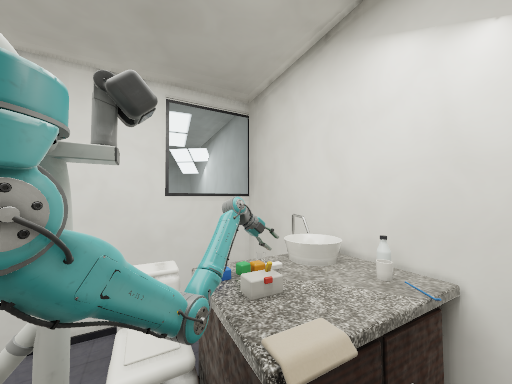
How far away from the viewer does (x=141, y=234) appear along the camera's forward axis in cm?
217.8

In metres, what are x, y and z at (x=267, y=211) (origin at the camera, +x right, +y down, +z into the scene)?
(0.128, 0.218, 2.366)

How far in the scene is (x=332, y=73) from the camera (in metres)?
1.578

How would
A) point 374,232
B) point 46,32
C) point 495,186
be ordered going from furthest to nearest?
1. point 46,32
2. point 374,232
3. point 495,186

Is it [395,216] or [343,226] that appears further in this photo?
[343,226]

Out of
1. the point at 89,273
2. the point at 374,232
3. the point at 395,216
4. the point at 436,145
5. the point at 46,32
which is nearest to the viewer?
the point at 89,273

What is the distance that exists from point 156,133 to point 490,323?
272.3 cm

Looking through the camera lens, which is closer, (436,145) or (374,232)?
(436,145)

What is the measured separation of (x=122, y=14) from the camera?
1.459 meters

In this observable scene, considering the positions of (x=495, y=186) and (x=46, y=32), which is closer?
(x=495, y=186)

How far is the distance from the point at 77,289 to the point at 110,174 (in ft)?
7.135

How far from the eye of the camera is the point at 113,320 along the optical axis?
0.350m

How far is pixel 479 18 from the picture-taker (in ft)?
2.920

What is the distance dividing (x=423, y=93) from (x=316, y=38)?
102.2 cm

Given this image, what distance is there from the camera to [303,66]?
1864mm

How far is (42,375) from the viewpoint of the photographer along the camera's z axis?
0.413 m

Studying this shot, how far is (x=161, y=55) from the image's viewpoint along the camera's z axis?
73.81 inches

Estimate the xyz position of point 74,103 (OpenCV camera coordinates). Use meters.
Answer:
(-1.676, -0.817, 1.958)

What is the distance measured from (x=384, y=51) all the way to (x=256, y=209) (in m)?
1.860

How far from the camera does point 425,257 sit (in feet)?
3.439

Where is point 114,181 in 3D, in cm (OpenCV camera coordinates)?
(-139.0, -10.3, 208.4)

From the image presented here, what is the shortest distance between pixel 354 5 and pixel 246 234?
2.361 metres

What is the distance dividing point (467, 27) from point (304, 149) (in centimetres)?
110.0
